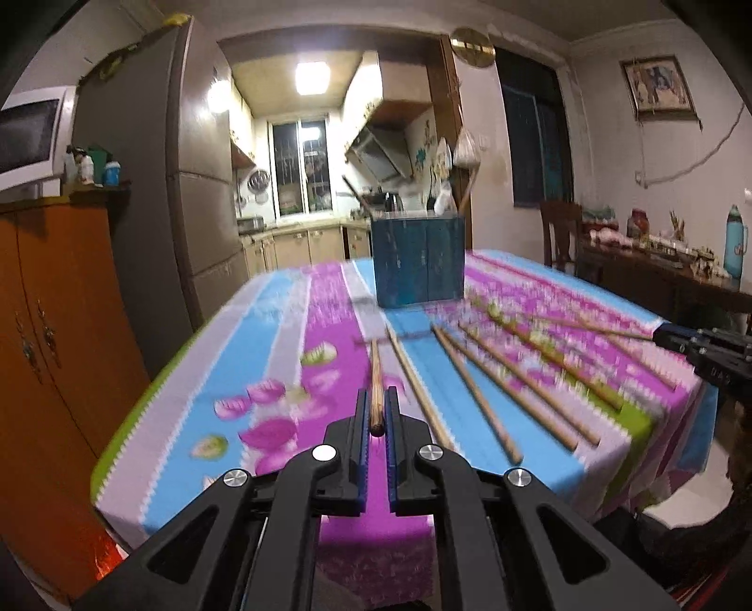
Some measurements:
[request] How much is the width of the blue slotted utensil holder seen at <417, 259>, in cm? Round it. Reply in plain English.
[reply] Around 15 centimetres, I'd say.
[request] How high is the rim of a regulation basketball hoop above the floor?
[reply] 10 feet (about 3.05 metres)
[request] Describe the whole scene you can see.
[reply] I see a home interior with a table covered by a colourful striped, flowered cloth, on which several thin wooden sticks lie near a blue box. A tall grey fridge and a wooden cabinet stand on the left, and a lit kitchen is visible in the background. On the right is a dark table with assorted items on it.
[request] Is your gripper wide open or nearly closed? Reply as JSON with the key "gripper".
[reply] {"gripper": "nearly closed"}
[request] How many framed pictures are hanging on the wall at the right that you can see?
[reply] There is one framed picture.
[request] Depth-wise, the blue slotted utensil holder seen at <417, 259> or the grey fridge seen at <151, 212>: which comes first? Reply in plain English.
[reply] The blue slotted utensil holder sits closer.
